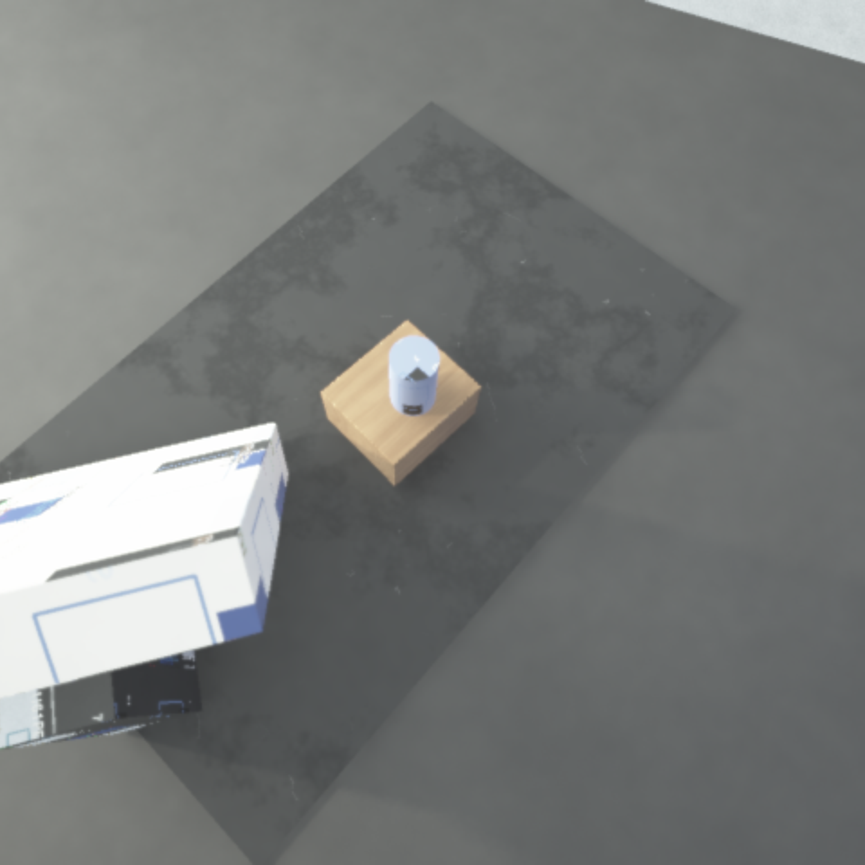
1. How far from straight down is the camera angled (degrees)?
~21°
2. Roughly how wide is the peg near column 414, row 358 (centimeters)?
~2.4 cm
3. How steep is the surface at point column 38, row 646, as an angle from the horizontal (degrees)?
~32°
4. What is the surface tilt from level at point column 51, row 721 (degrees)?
~0°
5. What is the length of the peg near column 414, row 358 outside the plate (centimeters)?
~4.2 cm
